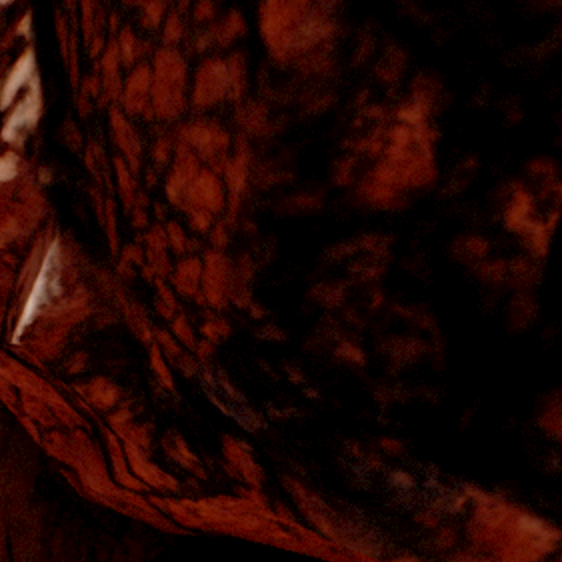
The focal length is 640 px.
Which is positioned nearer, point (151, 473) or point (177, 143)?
point (177, 143)

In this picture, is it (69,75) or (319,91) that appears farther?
(69,75)

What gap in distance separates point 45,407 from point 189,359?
18.5 feet

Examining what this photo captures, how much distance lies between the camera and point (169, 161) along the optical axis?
4.16 metres

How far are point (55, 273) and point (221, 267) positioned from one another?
2.29 metres

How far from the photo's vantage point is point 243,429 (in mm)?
4795

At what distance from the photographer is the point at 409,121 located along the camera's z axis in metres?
3.48

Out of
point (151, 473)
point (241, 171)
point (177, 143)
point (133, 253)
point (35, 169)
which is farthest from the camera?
point (151, 473)

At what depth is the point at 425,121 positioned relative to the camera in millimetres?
3482

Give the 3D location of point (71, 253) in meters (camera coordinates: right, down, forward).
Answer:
(-1.91, -0.24, 5.66)

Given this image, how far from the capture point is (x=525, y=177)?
3.70 m

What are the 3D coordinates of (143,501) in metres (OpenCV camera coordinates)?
(-1.88, 2.98, 8.32)

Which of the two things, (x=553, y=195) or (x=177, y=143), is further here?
(x=177, y=143)

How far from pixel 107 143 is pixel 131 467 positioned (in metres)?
3.90

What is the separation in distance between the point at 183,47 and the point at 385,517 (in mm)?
3283

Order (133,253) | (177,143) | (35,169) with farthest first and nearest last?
(35,169) > (133,253) > (177,143)

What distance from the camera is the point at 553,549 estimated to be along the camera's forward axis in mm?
4350

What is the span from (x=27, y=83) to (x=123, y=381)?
9.30 ft

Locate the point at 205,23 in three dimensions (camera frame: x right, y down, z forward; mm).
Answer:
(-422, -1364, 3483)

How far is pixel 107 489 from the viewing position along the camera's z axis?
8870 mm

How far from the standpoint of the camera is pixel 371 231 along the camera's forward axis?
3833mm

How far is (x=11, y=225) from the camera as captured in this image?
20.1 feet

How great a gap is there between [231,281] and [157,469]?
316cm
